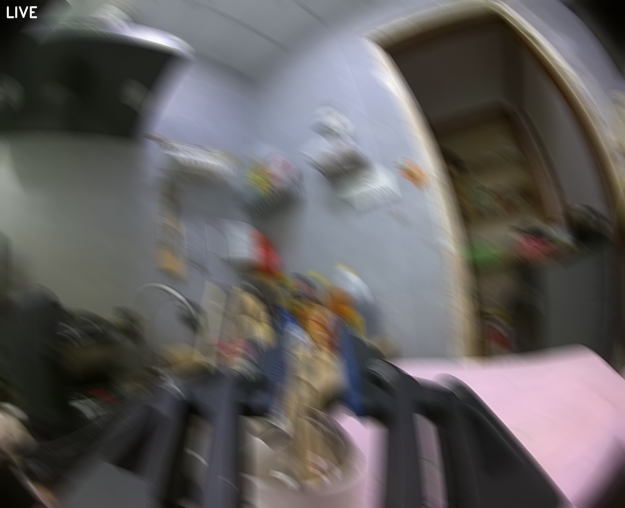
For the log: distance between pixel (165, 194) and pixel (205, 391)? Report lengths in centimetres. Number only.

89.0

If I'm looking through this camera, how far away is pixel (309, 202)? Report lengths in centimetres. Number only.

92.8

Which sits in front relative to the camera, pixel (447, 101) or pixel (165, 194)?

pixel (165, 194)

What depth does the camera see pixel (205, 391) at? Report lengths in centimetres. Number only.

7.4

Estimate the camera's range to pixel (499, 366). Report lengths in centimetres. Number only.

29.7

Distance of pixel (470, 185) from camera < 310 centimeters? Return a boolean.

true

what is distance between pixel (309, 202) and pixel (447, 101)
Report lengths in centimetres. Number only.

172.6

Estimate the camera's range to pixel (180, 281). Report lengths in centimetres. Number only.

75.3

